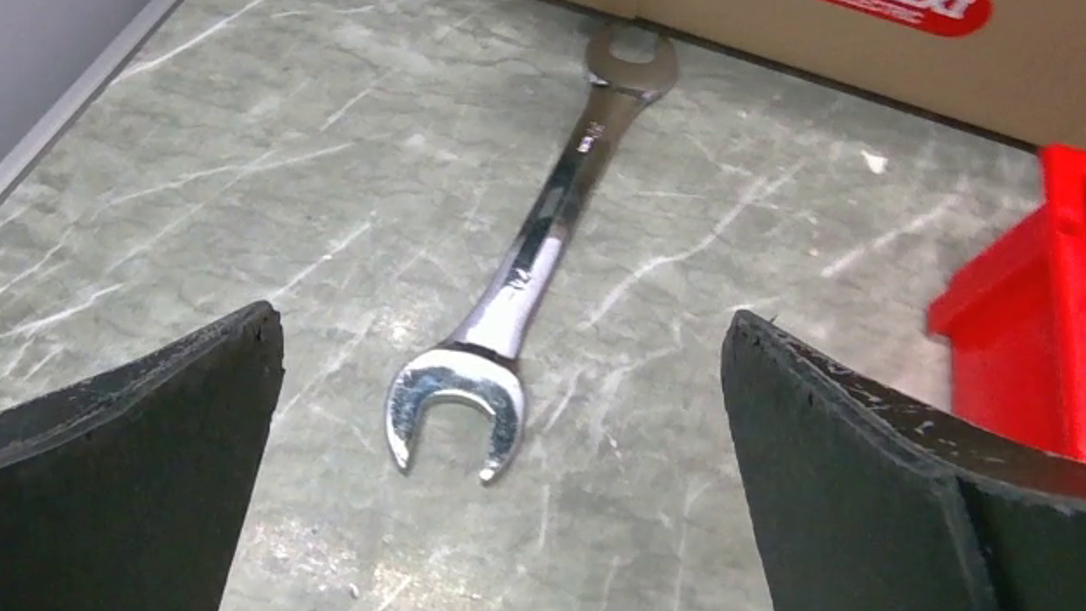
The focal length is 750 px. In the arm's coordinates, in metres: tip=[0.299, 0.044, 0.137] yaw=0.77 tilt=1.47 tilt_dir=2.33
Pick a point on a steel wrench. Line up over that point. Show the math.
Steel wrench: pixel (528, 281)
Where the gripper would land: (470, 484)
Offset right in the image ≈ 0.017 m
Offset up in the image ≈ 0.075 m
Image right, in the arm's axes = (cos(yaw), sin(yaw)) = (cos(0.77), sin(0.77)) = (0.718, 0.696)
Image up, in the arm's axes = (-sin(yaw), cos(yaw)) = (-0.696, 0.718)
Move = offset right * image right + offset up * image up = 0.017 * (0.718, 0.696) + 0.075 * (-0.696, 0.718) = (-0.040, 0.066) m
Goal = tip + move = (0.299, 0.044) + (-0.040, 0.066) = (0.259, 0.110) m
Length of the move = sqrt((-0.040)^2 + 0.066^2) = 0.077 m
Lined up to begin with (within 0.02 m)? 0.077 >= 0.02, so no
